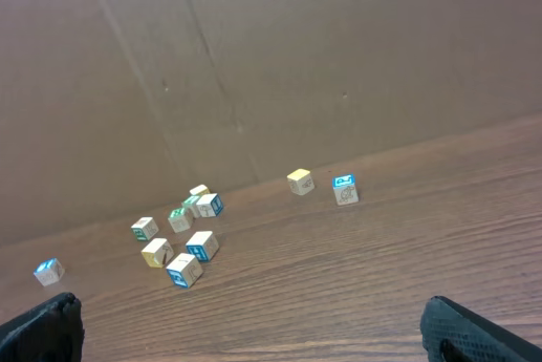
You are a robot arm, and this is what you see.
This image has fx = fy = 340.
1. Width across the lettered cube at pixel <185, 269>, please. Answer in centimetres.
~4.2 centimetres
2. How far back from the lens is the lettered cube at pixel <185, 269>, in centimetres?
~43.1 centimetres
